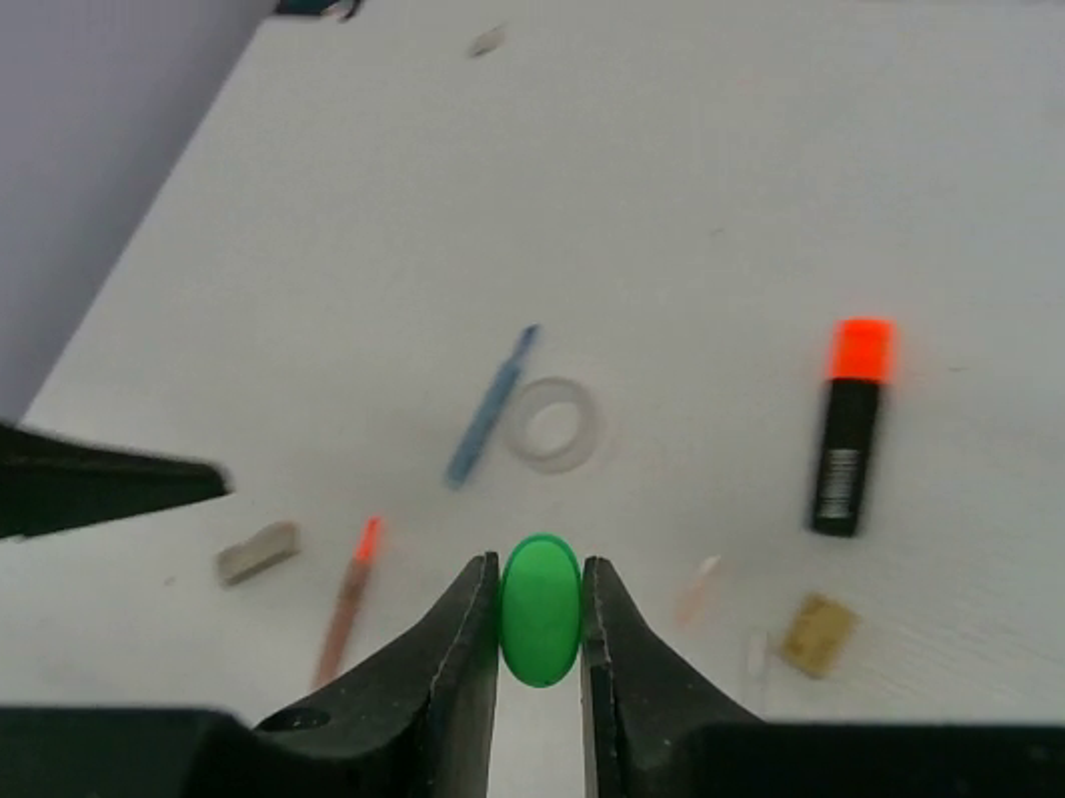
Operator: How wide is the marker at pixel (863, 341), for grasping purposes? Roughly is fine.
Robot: 24 mm
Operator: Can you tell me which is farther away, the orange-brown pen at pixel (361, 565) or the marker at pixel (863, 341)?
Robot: The orange-brown pen
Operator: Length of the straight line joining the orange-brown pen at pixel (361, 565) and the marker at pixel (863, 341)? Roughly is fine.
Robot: 298 mm
